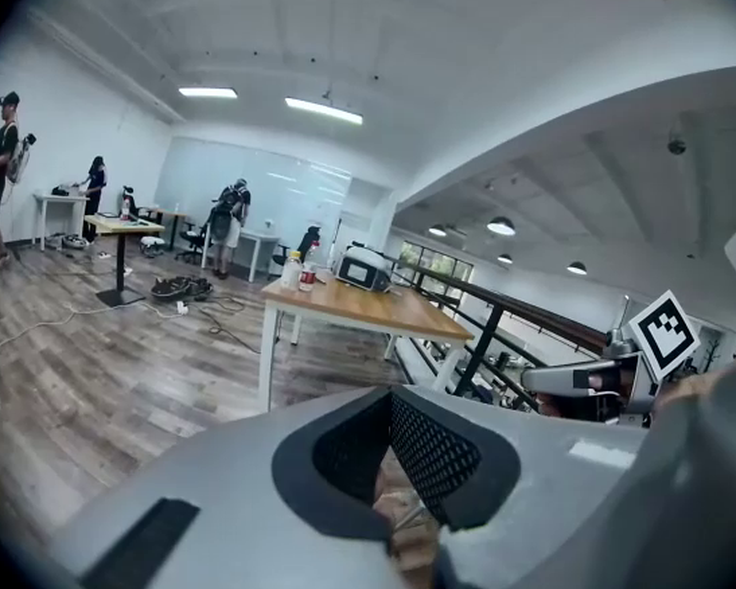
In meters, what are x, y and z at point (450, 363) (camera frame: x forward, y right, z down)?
(1.016, 0.436, 0.381)

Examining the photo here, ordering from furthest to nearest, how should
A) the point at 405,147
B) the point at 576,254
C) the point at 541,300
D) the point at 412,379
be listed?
1. the point at 541,300
2. the point at 576,254
3. the point at 405,147
4. the point at 412,379

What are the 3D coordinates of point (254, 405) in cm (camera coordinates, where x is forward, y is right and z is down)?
(107.2, -67.8, 65.8)

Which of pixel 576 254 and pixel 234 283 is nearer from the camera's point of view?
pixel 234 283

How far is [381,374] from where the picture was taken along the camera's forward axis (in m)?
1.759

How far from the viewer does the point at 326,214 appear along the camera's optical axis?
3893 mm

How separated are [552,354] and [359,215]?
7.527m

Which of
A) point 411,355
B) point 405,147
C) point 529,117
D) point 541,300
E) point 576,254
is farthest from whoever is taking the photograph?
point 541,300

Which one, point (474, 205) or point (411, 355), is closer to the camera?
point (411, 355)

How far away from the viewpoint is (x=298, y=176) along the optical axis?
3657mm

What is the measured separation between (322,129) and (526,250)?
24.219ft

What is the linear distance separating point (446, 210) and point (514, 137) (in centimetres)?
595.9

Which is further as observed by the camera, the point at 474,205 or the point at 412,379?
the point at 474,205

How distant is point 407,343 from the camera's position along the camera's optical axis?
91.96 inches

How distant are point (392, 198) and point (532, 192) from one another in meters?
3.290

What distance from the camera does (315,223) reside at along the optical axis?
3.896m

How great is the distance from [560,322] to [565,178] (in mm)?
4083

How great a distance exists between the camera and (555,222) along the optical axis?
13.335 feet

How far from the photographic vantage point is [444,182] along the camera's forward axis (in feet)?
7.451

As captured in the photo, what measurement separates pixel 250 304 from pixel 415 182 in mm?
3259

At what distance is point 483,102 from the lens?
1.421m

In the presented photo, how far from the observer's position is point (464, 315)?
4.557 feet

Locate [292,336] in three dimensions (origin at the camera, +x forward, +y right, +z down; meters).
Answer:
(1.833, -0.696, 0.392)
